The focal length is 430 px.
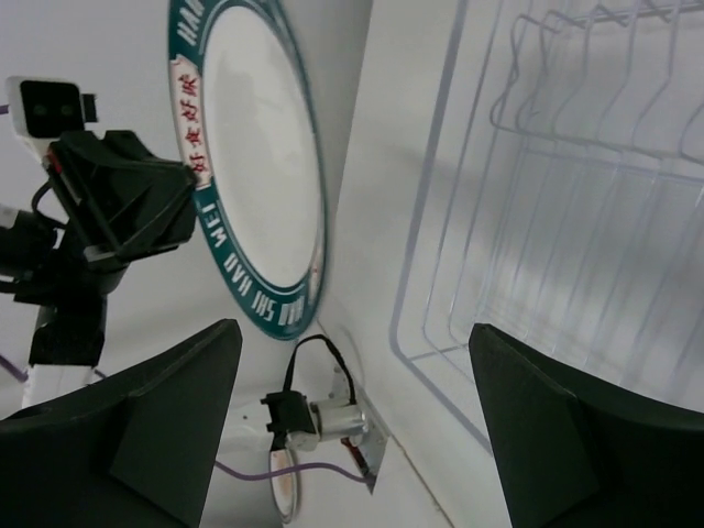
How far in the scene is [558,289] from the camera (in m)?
0.392

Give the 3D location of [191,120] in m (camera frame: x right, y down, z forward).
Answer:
(-0.096, -0.085, 0.246)

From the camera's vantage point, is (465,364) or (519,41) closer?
(519,41)

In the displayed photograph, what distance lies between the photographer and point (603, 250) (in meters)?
0.354

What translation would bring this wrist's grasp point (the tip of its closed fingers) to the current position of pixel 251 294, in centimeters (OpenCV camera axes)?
(-5.4, -0.9, 7.6)

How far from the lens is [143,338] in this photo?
86.6cm

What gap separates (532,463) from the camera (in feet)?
0.317

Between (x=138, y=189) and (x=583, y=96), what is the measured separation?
0.365 metres

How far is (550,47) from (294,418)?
0.574m

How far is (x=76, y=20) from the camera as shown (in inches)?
25.22

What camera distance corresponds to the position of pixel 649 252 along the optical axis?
321 mm

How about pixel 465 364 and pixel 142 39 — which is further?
pixel 142 39

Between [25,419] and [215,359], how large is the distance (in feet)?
0.192

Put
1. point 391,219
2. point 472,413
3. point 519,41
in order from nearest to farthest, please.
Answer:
point 519,41
point 472,413
point 391,219

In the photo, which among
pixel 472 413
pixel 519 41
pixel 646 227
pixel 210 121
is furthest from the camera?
pixel 472 413

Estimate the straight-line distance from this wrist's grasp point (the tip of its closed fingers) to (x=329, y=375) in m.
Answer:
0.734

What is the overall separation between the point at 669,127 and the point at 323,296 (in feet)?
2.195

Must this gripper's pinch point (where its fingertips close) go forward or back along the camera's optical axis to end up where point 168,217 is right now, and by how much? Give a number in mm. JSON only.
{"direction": "forward", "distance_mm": 140}

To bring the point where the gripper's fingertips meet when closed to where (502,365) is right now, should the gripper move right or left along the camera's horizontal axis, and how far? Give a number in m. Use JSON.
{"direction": "right", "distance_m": 0.041}

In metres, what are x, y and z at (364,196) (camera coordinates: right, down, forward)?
(0.008, -0.122, 0.727)

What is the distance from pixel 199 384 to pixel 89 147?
0.886 ft

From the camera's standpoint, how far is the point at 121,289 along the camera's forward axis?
0.810m

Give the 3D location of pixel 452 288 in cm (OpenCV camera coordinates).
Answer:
(11.2, 2.3, 52.3)

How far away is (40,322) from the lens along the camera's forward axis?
384 millimetres

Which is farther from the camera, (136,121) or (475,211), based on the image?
(136,121)

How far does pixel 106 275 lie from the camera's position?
367mm

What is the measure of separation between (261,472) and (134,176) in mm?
945
